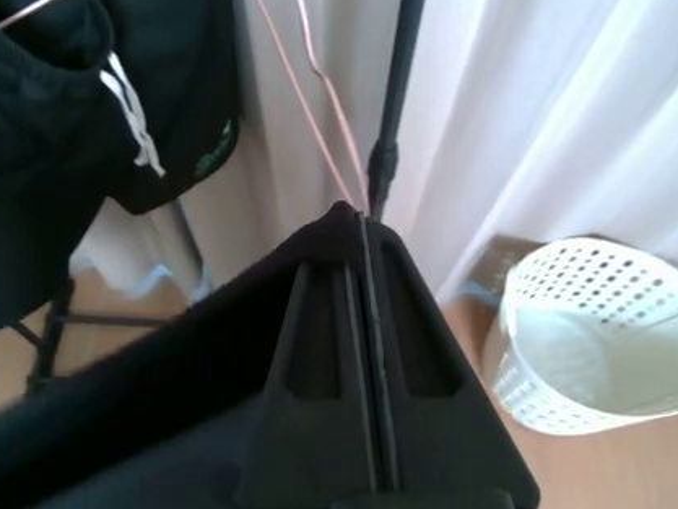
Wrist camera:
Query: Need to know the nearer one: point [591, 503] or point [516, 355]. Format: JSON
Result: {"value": "point [516, 355]"}
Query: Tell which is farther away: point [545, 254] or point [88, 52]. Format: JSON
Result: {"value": "point [545, 254]"}
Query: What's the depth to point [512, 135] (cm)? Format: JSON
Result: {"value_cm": 86.0}
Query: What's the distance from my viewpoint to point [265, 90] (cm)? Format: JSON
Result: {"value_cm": 76.3}
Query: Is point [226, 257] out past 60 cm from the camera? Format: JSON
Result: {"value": true}
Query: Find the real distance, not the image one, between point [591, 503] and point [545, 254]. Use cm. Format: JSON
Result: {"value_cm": 57.7}
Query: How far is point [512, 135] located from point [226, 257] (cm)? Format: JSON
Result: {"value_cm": 70.0}
